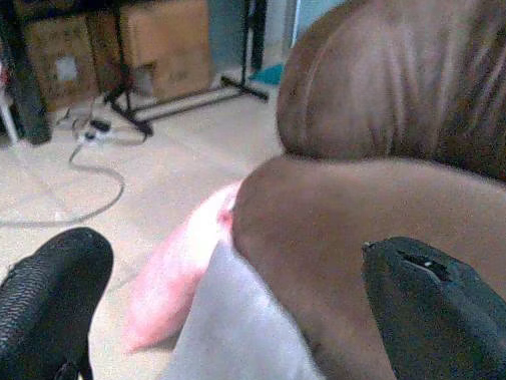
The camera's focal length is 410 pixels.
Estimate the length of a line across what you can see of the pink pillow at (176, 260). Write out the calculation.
Physical size ≈ 39.5 cm
Edges: (132, 351), (208, 198)
Size in pixels = √((208 - 132)² + (351 - 198)²) = 171 px
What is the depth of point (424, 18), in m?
0.733
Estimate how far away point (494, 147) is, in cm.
73.6
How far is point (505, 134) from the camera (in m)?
0.718
